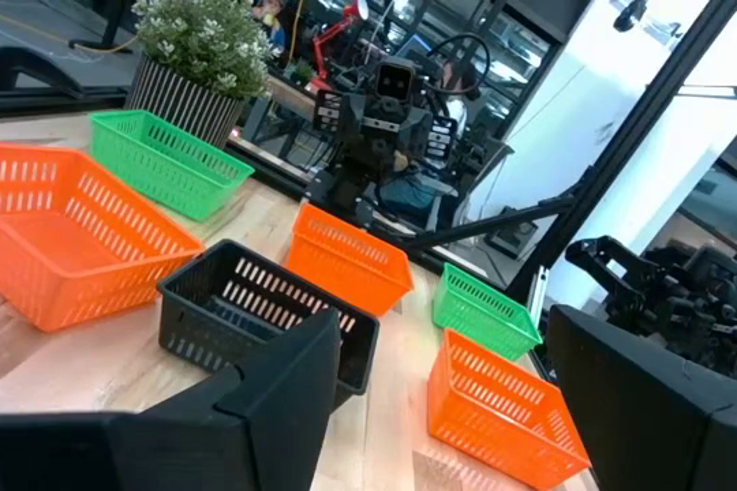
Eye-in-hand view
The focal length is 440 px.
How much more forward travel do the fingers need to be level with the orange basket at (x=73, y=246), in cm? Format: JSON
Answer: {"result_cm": 23.5}
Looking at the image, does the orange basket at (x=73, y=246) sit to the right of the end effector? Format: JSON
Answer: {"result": false}
